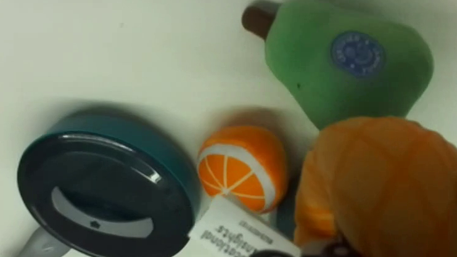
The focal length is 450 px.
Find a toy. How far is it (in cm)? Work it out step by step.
Location: (348, 59)
Edge pixels: (271, 69), (427, 46)
Span in pixels = sqrt((427 - 271)^2 + (69 - 46)^2) = 158 px
Real span ≈ 7.3 cm
Depth = focal length * real span / span in pixels = 450 * 7.3 / 158 = 20.8 cm
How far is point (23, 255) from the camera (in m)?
0.332
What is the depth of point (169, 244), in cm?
29.5
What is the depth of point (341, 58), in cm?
19.3
